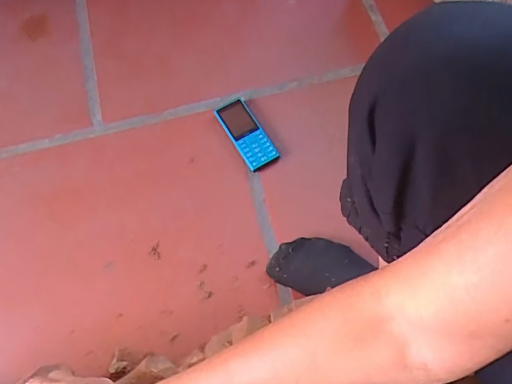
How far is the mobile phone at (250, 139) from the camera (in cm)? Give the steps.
Opposite edges: (227, 103), (266, 164)
True size across the line of sight ≈ 11.6 cm
Size in pixels = sqrt((266 - 227)^2 + (164 - 103)^2) = 72 px
Focal length ≈ 430 px
Distance = focal length * true size / size in pixels = 430 * 11.6 / 72 = 69.3 cm
